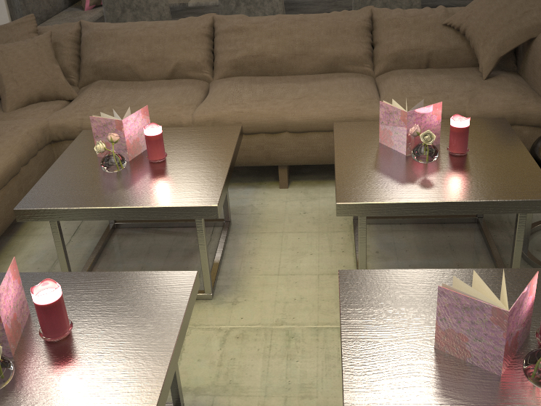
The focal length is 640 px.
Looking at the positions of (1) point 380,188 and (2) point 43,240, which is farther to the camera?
(2) point 43,240

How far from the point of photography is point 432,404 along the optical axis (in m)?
1.23

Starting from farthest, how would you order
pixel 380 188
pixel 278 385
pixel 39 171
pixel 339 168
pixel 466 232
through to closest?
pixel 39 171 → pixel 466 232 → pixel 339 168 → pixel 380 188 → pixel 278 385

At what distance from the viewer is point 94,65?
3158 millimetres

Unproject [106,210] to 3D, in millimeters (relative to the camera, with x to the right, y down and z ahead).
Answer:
(-513, 24, 2011)

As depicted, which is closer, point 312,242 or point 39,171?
point 312,242

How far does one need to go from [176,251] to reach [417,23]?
5.13ft

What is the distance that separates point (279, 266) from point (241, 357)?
49 cm

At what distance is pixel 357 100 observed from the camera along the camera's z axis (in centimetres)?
276

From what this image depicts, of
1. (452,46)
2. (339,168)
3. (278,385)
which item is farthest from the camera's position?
(452,46)

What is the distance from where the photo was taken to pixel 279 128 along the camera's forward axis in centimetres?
274

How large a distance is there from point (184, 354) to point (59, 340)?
1.98 ft

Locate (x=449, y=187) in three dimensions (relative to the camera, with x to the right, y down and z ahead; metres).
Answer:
(0.55, -0.05, 1.98)

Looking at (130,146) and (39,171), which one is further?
(39,171)

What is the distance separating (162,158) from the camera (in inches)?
89.7

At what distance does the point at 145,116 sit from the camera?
7.72ft

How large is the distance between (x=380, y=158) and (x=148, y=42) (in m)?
1.49

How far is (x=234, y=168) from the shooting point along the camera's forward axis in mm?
3153

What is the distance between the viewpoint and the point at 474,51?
9.49ft

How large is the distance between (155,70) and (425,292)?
206 cm

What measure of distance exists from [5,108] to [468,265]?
82.8 inches

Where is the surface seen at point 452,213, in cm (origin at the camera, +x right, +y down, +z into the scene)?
(54, 3, 192)

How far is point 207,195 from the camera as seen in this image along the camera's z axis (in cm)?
203
